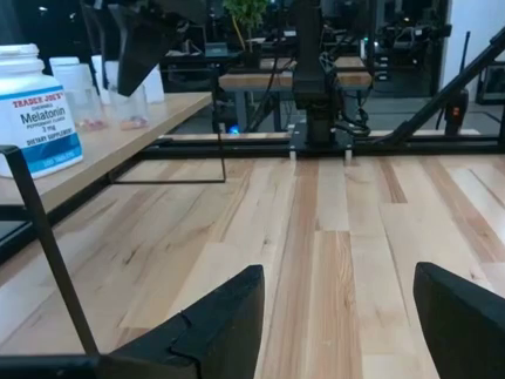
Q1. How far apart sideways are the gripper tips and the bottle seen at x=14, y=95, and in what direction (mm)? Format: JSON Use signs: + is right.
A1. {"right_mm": -197}

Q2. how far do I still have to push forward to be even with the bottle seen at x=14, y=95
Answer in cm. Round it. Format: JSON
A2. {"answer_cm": 16}

